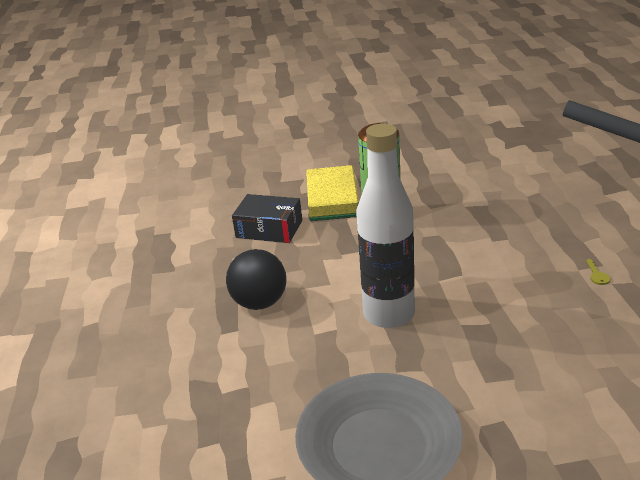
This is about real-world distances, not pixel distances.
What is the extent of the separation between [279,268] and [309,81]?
2.288 feet

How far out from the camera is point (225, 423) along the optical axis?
75.2 cm

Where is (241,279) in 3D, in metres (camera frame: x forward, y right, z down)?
(0.856, -0.089, 0.045)

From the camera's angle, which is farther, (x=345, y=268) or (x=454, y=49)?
(x=454, y=49)

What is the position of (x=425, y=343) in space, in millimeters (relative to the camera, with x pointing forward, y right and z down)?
(825, 115, 113)

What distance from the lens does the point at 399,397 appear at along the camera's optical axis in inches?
29.41

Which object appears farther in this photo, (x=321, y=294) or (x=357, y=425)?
(x=321, y=294)

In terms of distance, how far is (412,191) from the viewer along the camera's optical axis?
1096 mm

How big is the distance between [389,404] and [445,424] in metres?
0.063

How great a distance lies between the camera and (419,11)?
178.2 centimetres

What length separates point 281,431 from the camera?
2.419 feet

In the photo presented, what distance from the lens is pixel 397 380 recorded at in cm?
75.6

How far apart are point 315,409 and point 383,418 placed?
0.067m

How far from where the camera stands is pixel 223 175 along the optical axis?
3.889 ft

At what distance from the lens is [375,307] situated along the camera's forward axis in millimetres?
841

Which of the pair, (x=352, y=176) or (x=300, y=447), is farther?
(x=352, y=176)

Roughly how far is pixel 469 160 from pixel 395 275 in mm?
411

